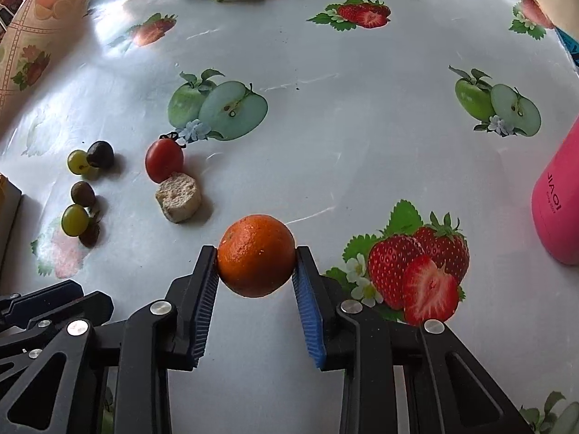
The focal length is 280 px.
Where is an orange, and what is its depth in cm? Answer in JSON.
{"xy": [256, 256], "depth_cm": 10.5}
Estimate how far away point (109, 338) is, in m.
0.067
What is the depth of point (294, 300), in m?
0.140
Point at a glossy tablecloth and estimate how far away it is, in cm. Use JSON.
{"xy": [338, 58], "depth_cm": 23.3}
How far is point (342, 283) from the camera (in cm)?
13.8
